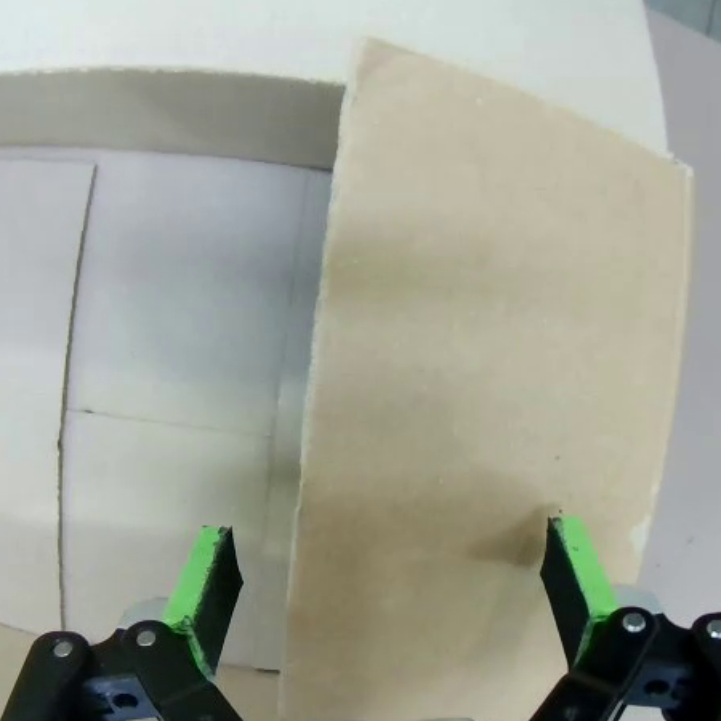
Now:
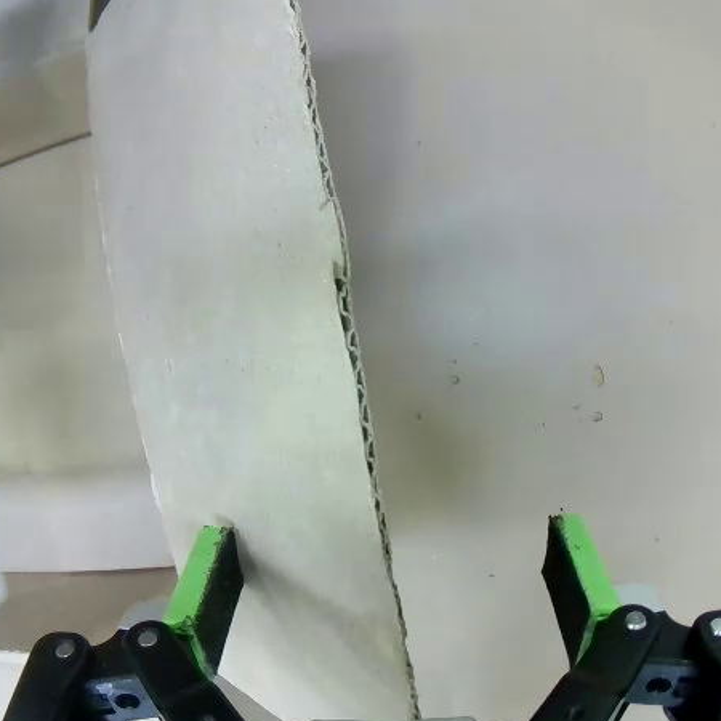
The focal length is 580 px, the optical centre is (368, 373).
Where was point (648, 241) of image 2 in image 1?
out of view
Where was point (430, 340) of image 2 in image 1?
[691, 502]
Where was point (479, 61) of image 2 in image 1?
out of view
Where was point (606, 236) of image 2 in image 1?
out of view
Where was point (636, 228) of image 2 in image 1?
out of view
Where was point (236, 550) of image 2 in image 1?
on the gripper
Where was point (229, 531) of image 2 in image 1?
on the gripper
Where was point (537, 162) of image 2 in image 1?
out of view
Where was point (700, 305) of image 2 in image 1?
out of view
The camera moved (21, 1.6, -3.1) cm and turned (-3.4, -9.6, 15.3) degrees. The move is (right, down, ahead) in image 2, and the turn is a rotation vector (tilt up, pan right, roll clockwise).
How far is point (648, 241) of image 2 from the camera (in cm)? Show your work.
Same point in image 1: out of view, so can't triangulate
Depth ≈ 27.7 cm
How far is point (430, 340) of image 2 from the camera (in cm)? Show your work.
Same point in image 1: (691, 502)
Lens distortion: too large to triangulate
Depth ≈ 28.7 cm
